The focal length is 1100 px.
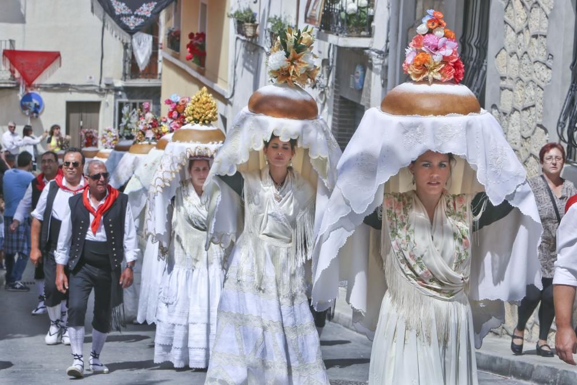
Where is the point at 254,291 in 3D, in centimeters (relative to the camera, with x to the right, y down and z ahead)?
(-23, 66, 733)

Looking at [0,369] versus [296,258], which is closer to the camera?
[296,258]

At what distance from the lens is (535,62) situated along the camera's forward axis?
10.4 meters

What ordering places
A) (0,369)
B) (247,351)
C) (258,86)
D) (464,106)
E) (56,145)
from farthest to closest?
(56,145)
(258,86)
(0,369)
(247,351)
(464,106)

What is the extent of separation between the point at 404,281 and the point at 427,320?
8.5 inches

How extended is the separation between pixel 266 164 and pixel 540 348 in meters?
3.10

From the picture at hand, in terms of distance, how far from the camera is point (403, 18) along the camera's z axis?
14320mm

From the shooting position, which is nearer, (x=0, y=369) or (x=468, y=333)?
(x=468, y=333)

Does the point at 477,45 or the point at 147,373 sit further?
the point at 477,45

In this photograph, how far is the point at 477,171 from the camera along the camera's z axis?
5.25 metres

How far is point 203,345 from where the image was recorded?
373 inches

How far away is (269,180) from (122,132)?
9104 millimetres

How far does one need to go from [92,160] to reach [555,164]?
394 cm

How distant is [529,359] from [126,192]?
5.27m

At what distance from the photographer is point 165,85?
36.7 metres

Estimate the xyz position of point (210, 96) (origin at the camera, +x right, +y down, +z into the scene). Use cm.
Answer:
(-74, -91, 1046)

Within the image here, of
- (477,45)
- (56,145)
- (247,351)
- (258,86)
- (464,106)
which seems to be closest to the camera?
(464,106)

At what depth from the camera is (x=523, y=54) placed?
34.9 ft

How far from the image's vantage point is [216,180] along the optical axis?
7.45 metres

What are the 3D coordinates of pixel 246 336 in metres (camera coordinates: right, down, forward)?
(-0.28, 0.96, 7.30)

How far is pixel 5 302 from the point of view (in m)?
13.7

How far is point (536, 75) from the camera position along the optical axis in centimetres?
1033

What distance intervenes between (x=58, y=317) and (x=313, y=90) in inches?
369
